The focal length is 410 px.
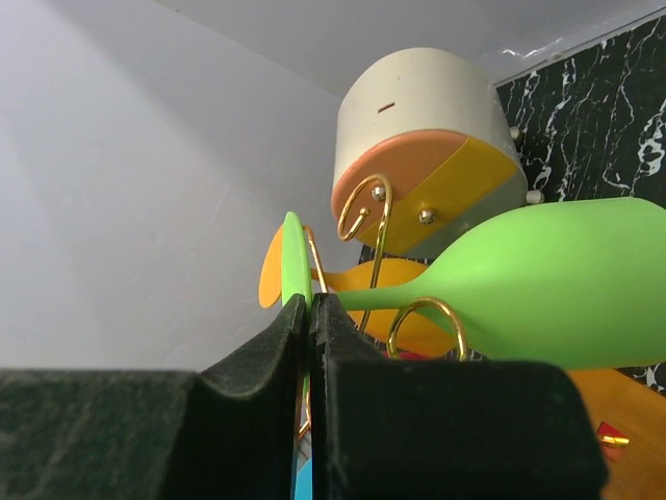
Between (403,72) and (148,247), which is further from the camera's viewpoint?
(148,247)

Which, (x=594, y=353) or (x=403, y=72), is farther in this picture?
(x=403, y=72)

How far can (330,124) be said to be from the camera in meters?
0.92

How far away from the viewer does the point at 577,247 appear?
16.1 cm

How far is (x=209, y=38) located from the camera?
79.6cm

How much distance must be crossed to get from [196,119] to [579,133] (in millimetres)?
651

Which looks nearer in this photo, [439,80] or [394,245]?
[439,80]

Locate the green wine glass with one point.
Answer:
(541, 276)

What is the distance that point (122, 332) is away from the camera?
0.75 meters

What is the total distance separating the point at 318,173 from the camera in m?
0.91

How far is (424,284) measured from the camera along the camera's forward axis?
18.2cm

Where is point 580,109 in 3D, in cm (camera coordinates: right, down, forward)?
(32.1, -18.8, 52.8)

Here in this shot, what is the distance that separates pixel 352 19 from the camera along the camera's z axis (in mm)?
678

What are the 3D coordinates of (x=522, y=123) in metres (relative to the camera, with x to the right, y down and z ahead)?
(0.284, -0.195, 0.609)

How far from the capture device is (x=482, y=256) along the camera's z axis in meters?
0.17

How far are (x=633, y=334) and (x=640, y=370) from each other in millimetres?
296

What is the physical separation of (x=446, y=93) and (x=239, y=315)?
58.6cm

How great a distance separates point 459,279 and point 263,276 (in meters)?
0.21
